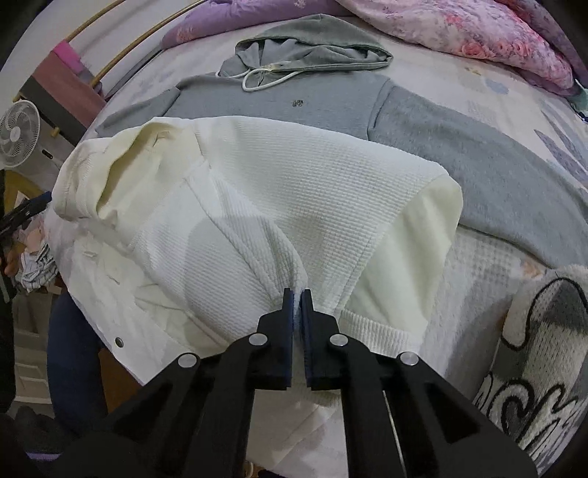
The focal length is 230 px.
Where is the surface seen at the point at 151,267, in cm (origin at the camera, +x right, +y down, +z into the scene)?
(-12.0, 2.3, 16.5)

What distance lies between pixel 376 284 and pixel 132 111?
2.144ft

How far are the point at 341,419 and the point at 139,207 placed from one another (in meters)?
0.270

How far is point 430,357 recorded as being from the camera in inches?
5.96

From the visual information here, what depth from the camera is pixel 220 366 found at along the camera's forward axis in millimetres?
64

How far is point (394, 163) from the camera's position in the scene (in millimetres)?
144

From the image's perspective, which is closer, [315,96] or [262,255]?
[262,255]

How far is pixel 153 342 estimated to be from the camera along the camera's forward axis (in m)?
0.217

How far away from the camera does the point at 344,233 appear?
5.43 inches

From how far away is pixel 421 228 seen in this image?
5.25 inches

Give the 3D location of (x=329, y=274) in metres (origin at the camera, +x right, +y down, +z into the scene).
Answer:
(0.022, 0.021, 0.136)

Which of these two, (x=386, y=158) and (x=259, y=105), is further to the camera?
(x=259, y=105)

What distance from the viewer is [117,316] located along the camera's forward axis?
24.1 cm

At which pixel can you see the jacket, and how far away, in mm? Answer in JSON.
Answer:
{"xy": [294, 191], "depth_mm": 156}

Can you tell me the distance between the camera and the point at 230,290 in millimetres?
142

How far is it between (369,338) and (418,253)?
0.206 ft

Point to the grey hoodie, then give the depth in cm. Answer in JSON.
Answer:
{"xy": [459, 146], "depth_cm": 19.7}

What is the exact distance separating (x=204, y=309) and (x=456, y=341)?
211mm
